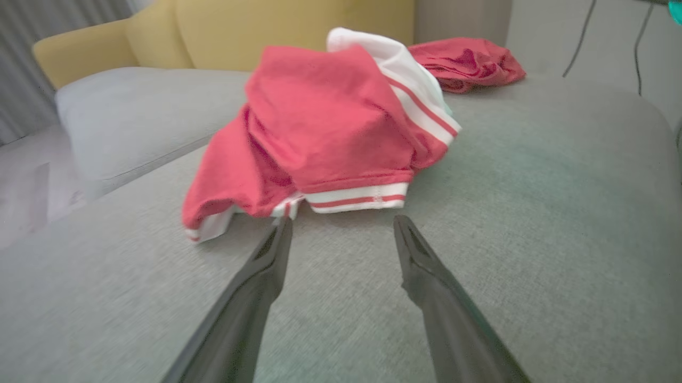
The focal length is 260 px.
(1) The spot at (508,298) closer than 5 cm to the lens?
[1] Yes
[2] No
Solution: [2] No
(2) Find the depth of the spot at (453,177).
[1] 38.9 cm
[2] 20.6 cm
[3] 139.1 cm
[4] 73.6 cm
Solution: [2] 20.6 cm
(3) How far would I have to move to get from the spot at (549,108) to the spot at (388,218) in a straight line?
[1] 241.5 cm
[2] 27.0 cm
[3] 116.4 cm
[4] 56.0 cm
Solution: [2] 27.0 cm
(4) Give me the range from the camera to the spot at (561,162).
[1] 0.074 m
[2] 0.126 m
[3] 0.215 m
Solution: [3] 0.215 m
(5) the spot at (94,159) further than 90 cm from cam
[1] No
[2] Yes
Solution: [1] No
